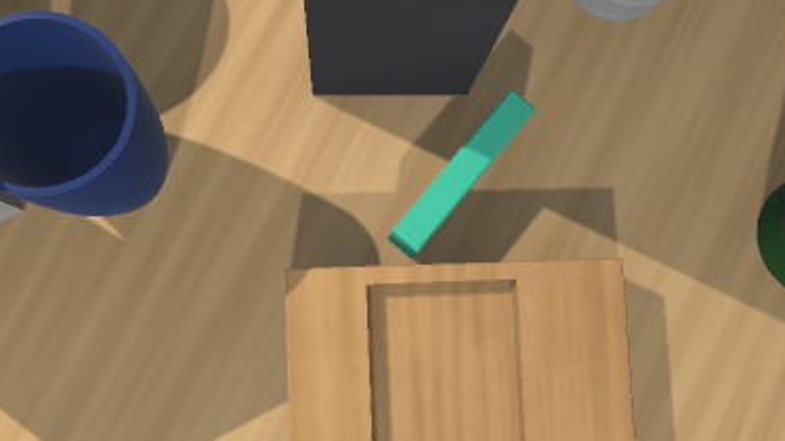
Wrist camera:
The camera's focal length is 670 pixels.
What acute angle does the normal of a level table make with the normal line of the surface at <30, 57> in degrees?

88 degrees

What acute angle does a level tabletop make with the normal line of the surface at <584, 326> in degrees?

90 degrees

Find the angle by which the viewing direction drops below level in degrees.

79 degrees

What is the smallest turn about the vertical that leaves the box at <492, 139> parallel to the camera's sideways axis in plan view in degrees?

51 degrees

